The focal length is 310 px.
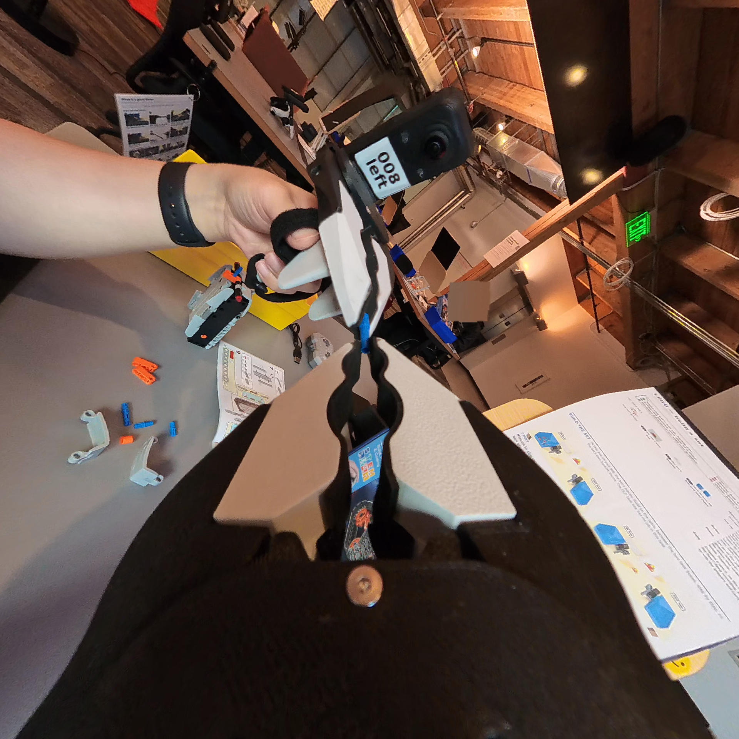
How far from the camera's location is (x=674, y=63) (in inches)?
95.50

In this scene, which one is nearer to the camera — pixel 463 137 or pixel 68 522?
pixel 463 137

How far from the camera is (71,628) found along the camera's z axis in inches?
8.35

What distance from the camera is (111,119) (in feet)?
5.938

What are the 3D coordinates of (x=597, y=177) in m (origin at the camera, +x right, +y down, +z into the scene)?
(2.199, -1.853, 2.989)

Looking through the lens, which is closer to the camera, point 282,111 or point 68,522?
point 68,522

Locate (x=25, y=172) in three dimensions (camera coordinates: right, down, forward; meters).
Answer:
(-0.259, -0.149, 0.234)

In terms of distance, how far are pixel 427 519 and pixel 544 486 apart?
2.8 cm

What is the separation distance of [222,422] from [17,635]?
0.218 metres

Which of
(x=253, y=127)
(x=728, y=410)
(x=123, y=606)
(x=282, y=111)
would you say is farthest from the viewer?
(x=728, y=410)

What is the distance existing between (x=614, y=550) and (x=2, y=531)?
0.593 m

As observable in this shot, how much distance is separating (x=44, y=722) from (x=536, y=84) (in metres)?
6.405

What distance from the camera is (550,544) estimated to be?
0.059 meters

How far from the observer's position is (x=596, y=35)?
2.191 m

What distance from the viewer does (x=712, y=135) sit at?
2.701 metres

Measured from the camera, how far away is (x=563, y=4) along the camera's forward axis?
2039mm

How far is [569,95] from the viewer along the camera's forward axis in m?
2.429
